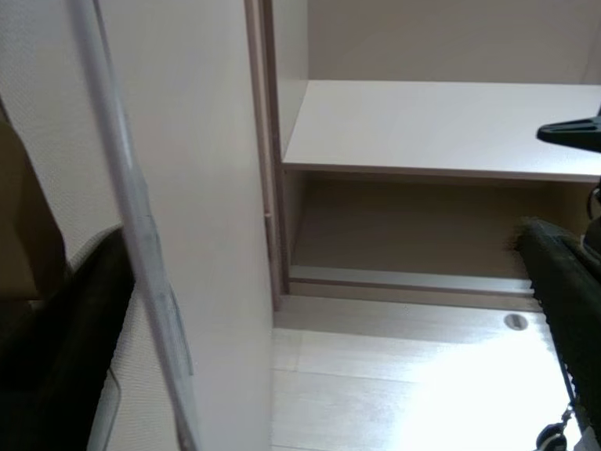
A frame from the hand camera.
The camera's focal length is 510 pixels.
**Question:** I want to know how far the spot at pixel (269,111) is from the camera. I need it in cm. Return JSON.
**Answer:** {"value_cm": 107}

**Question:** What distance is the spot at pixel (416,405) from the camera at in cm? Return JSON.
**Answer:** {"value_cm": 113}

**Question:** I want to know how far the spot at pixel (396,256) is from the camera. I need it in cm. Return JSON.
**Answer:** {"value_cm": 142}

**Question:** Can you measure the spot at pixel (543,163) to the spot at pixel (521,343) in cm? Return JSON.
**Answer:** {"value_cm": 46}

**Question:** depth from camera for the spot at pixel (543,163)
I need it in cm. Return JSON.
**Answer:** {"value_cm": 114}

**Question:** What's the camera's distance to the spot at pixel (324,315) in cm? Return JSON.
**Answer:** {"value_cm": 131}

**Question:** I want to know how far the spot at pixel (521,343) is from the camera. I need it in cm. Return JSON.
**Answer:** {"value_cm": 128}

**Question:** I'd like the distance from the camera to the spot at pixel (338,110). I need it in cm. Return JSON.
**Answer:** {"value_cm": 135}

